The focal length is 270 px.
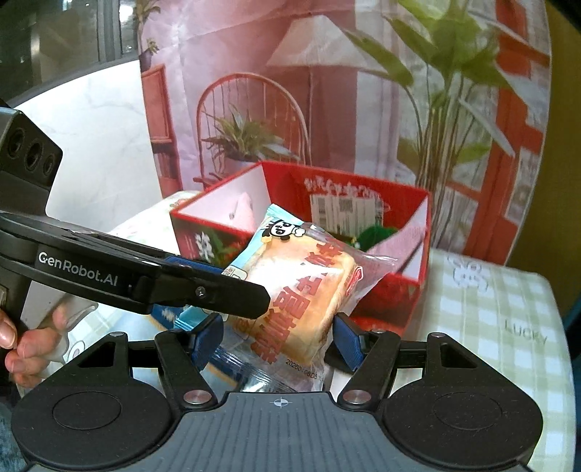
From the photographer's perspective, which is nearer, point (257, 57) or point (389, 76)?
point (389, 76)

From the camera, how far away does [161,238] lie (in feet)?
1.823

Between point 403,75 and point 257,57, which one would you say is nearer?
point 403,75

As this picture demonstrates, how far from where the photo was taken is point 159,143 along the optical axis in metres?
1.002

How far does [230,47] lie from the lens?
1.948ft

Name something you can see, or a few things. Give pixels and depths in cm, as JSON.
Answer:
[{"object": "packaged bread", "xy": [298, 291], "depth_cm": 14.0}, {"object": "table", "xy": [508, 309], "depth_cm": 33.8}]

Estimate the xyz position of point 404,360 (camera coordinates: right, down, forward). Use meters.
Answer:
(0.044, 0.037, 0.083)

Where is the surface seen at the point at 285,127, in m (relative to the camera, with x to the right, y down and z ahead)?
(0.015, -0.329, 0.653)

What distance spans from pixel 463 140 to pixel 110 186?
1.407 m

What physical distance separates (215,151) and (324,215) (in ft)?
1.706

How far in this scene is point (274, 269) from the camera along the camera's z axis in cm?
15.0

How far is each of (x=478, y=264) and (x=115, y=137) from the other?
57.24 inches

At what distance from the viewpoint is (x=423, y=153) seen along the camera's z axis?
48.7 cm

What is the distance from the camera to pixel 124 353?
70 mm

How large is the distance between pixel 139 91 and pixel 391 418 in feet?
4.665

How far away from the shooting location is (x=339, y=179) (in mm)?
460

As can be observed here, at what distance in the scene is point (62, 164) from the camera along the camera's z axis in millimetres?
917
